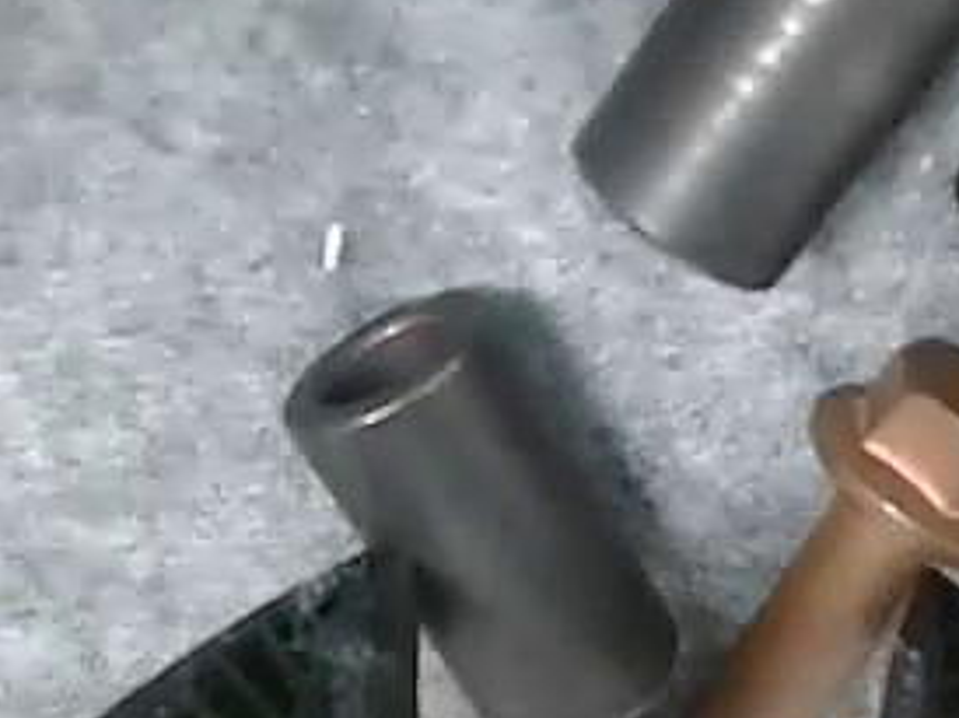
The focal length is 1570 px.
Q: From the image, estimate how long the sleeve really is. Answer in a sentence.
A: Based on the photo, the length of the sleeve is estimated at 38 mm.
